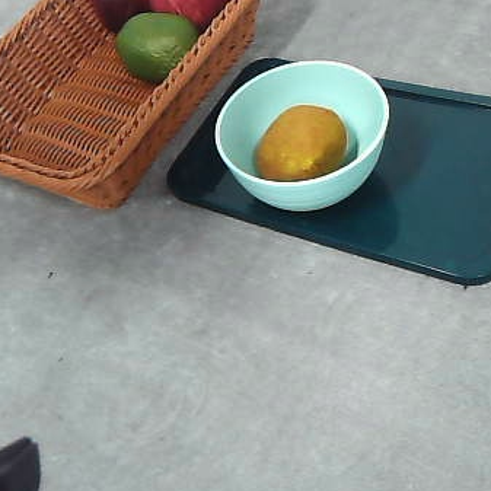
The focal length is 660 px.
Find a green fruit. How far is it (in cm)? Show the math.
Position in the image: (155, 42)
Edge pixels: (129, 70), (175, 14)
Span in the image = sqrt((175 - 129)^2 + (70 - 14)^2) = 72 px
Physical span: about 6.0 cm
Depth = focal length * physical span / span in the image = 660 * 6.0 / 72 = 55.0 cm
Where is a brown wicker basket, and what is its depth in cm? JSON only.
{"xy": [66, 98], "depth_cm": 59.9}
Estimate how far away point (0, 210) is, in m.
0.546
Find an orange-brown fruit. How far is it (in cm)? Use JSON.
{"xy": [300, 143], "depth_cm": 45.4}
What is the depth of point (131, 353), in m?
0.444
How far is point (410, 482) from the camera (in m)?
0.364
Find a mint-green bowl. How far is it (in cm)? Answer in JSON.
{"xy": [363, 98], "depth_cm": 46.5}
